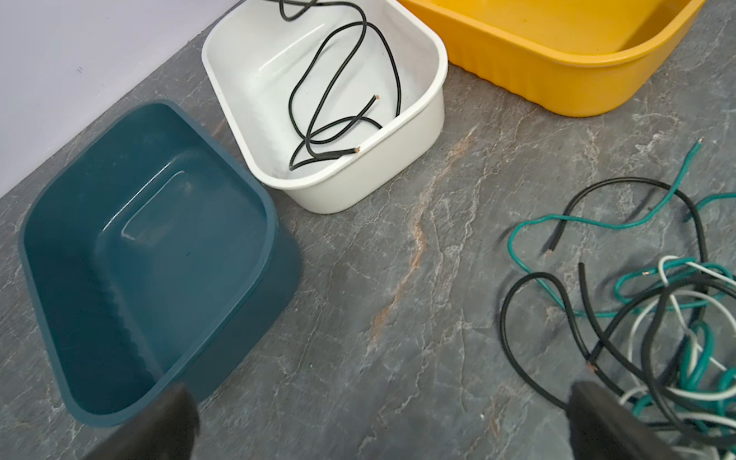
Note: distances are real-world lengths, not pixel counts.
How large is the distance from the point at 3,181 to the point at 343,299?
1.735ft

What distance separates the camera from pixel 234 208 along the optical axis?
339mm

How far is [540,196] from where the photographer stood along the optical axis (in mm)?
261

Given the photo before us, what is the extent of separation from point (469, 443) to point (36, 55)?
599 millimetres

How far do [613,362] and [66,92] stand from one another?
2.107ft

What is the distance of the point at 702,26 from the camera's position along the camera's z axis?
27.3 centimetres

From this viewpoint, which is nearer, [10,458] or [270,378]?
[270,378]

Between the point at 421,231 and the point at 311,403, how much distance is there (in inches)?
5.17

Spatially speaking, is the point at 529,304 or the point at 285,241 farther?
the point at 285,241

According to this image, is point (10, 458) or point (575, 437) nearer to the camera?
point (575, 437)

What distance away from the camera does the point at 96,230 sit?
371mm

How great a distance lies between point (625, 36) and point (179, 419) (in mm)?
368

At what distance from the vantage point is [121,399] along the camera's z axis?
25.9 cm

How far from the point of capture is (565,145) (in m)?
0.270

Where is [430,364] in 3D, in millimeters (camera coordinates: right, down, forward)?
(39, 77, 242)

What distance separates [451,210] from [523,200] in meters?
0.050

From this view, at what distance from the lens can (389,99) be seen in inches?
13.29

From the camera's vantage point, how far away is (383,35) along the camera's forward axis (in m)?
0.341

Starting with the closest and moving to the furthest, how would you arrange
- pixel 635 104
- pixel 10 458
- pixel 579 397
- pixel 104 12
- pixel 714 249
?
pixel 579 397 → pixel 714 249 → pixel 635 104 → pixel 10 458 → pixel 104 12

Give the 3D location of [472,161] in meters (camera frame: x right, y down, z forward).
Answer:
(0.082, -0.051, 0.289)

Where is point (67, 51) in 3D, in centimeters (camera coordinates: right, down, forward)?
(-37.8, -21.1, 46.3)

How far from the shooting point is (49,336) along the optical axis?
0.261 metres

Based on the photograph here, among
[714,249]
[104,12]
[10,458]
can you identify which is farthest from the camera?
[104,12]
